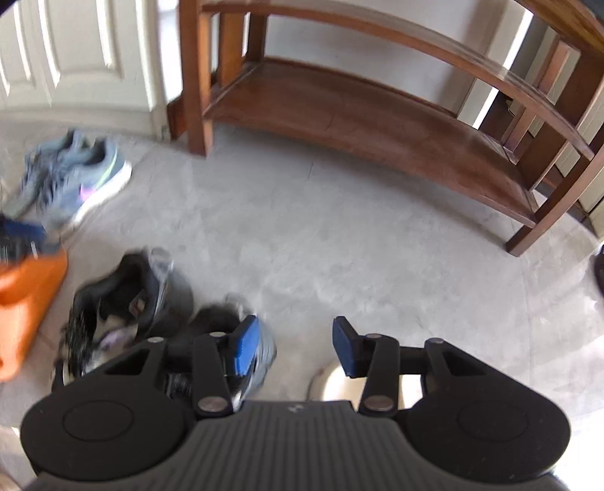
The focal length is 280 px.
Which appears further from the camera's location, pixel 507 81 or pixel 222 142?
pixel 222 142

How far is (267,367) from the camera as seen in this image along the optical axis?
0.308 meters

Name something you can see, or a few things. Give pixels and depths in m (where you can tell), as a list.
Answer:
- white door (76, 56)
- orange slide (26, 302)
- blue-grey sneakers (76, 177): 0.336 m
- wooden rack (359, 110): 0.471 m
- black sneakers (125, 302): 0.277 m

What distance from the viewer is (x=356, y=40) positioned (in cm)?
54.7

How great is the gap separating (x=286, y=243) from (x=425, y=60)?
1.943 ft

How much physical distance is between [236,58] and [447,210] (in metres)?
0.520

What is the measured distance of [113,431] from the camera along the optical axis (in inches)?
1.61

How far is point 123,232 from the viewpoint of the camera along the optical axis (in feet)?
1.261

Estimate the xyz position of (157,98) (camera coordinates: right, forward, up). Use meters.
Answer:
(-0.260, 0.429, 0.297)

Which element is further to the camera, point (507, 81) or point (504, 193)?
point (504, 193)

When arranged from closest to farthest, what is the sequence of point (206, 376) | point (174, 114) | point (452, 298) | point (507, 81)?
point (206, 376) → point (507, 81) → point (452, 298) → point (174, 114)

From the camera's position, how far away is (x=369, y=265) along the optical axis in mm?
409

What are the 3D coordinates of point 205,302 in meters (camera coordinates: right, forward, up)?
(-0.115, 0.347, -0.059)

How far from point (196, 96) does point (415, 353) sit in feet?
1.503

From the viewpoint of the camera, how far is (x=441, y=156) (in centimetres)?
42.9

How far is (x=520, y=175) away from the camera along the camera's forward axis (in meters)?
0.471

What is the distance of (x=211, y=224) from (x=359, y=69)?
22.32 inches

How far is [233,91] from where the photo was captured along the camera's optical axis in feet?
1.505
